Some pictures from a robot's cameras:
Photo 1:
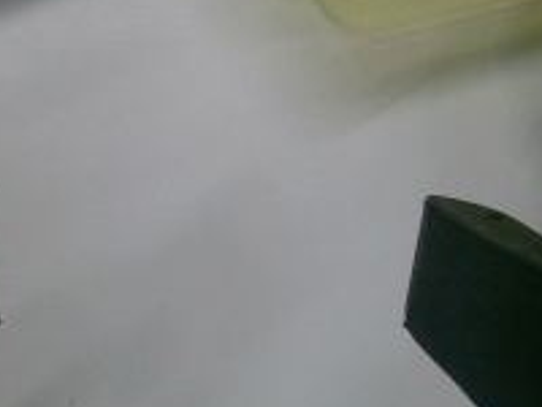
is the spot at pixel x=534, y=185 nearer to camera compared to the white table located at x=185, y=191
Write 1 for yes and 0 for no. 0
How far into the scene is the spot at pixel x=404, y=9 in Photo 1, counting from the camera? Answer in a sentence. The spot at pixel x=404, y=9 in Photo 1 lies at roughly 25.6 cm from the camera.
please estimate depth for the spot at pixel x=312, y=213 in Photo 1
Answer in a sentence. The distance from the camera to the spot at pixel x=312, y=213 in Photo 1 is 19.4 cm.
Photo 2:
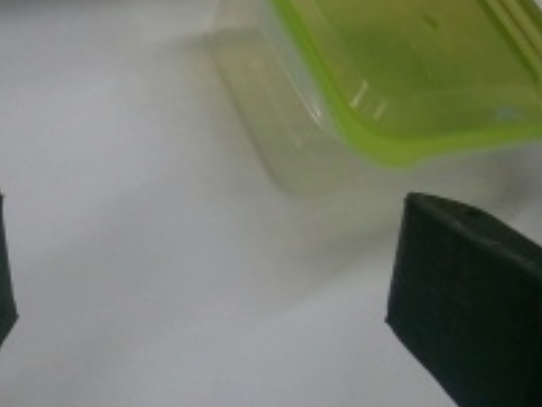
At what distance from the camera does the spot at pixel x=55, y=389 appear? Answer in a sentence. The spot at pixel x=55, y=389 has a depth from the camera of 14.3 cm.
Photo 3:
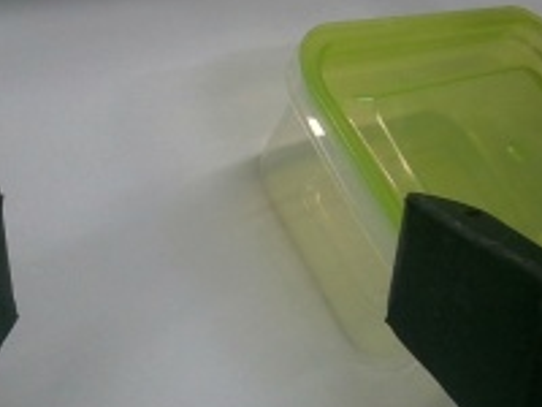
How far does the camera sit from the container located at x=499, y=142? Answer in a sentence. In camera coordinates, the container located at x=499, y=142 has a depth of 22.6 cm.
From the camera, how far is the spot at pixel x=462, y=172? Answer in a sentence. From the lens, the spot at pixel x=462, y=172 is about 21.0 cm away.
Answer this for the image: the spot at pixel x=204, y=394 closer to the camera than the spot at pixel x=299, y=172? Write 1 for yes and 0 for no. 1
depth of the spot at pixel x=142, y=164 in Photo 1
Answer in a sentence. Along the camera's viewing axis, the spot at pixel x=142, y=164 in Photo 1 is 18.2 cm out.
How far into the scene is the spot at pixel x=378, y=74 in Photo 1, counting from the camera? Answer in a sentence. The photo places the spot at pixel x=378, y=74 in Photo 1 at a depth of 23.4 cm.
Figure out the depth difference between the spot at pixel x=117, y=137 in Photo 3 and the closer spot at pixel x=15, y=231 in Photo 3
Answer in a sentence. Subtracting the depth of the spot at pixel x=15, y=231 in Photo 3 from that of the spot at pixel x=117, y=137 in Photo 3 gives 3.6 cm.
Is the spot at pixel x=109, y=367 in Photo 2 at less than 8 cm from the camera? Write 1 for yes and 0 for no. 0
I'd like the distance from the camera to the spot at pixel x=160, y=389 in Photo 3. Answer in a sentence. The camera depth at the spot at pixel x=160, y=389 in Photo 3 is 15.4 cm.
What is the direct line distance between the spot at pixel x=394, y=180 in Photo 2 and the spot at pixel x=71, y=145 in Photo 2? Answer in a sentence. The distance from the spot at pixel x=394, y=180 in Photo 2 to the spot at pixel x=71, y=145 in Photo 2 is 14.0 cm.
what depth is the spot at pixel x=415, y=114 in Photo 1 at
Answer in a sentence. The distance from the camera to the spot at pixel x=415, y=114 in Photo 1 is 23.0 cm.
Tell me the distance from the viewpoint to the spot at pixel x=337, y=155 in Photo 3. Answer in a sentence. The distance between the lens and the spot at pixel x=337, y=155 in Photo 3 is 16.5 cm.
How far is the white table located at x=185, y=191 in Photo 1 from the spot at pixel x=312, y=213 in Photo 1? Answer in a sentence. The estimated distance from the spot at pixel x=312, y=213 in Photo 1 to the white table located at x=185, y=191 in Photo 1 is 4.2 cm.
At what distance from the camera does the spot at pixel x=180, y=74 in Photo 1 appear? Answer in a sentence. From where the picture was taken, the spot at pixel x=180, y=74 in Photo 1 is about 20.5 cm away.
